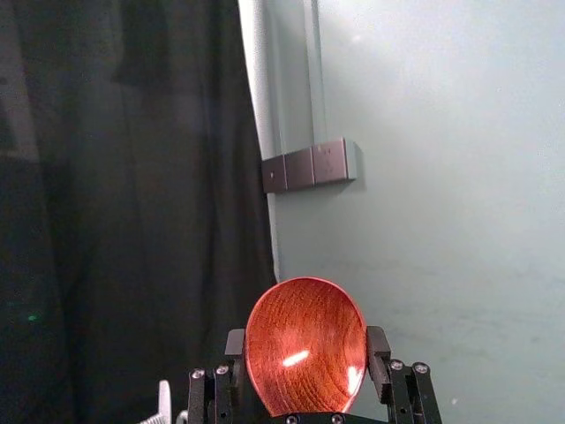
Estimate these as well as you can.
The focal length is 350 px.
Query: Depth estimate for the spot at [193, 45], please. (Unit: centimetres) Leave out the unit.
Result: 88.3
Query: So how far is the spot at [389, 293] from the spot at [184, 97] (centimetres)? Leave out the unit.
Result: 66.8
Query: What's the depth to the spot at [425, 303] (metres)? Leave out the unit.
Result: 0.668
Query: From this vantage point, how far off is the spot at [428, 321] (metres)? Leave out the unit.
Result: 0.667
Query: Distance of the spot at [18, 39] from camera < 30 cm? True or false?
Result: False
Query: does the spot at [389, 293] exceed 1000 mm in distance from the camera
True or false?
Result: False
